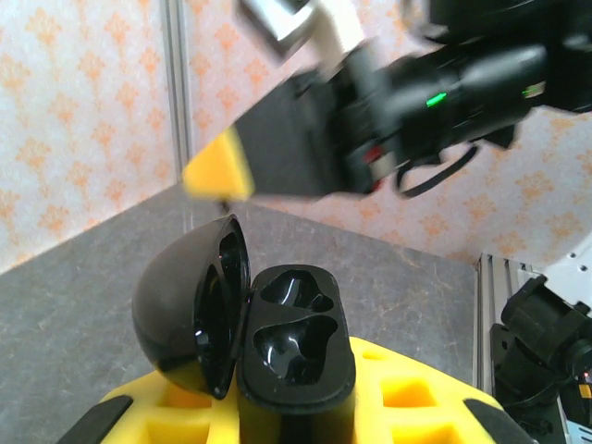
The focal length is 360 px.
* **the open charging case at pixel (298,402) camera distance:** 5.3 centimetres.
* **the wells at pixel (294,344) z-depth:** 7.0 centimetres.
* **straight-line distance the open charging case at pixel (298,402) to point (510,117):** 21.5 centimetres.
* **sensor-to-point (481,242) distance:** 71.9 centimetres.
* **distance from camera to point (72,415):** 38.7 centimetres.
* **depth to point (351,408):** 5.6 centimetres.
